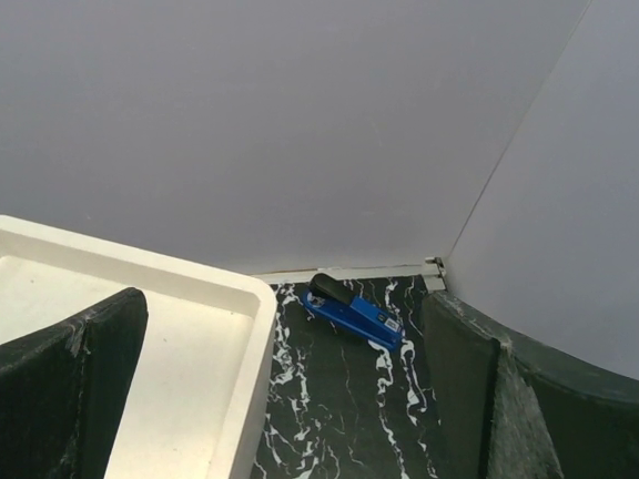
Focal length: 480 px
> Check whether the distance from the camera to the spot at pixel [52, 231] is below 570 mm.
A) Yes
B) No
A)
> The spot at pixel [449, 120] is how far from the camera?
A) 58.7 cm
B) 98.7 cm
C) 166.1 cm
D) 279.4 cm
A)
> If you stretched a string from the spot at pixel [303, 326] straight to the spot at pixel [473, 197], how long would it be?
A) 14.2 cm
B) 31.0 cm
B)
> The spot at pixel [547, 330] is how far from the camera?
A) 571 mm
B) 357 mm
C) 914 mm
A)
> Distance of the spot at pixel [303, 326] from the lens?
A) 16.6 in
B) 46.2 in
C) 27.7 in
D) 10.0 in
C)
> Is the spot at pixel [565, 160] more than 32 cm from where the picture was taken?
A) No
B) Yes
B)
